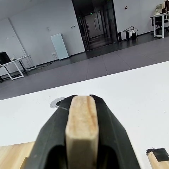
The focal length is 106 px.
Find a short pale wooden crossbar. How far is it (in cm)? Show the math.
Location: (81, 123)
Opposite edges: (65, 132), (98, 132)
Size in the image = 98 - 65 = 33 px
Real size ≈ 1.9 cm
Distance = focal length * real size / size in the image = 106 * 1.9 / 33 = 6.1 cm
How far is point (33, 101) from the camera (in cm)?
40.5
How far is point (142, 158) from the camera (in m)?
0.141
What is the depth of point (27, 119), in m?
0.308
